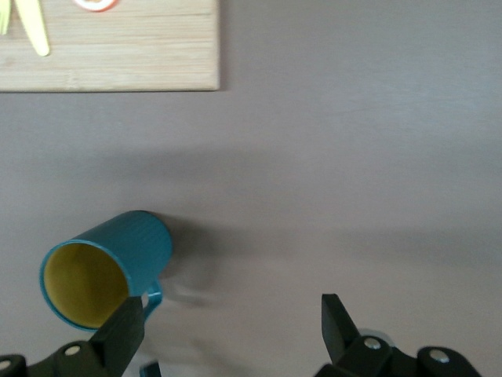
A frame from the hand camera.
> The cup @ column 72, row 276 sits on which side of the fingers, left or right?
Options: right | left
left
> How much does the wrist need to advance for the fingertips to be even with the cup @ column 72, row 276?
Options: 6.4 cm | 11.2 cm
11.2 cm
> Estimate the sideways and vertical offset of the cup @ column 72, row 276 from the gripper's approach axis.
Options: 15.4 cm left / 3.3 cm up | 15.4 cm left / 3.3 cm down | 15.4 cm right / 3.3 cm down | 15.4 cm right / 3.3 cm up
15.4 cm left / 3.3 cm down
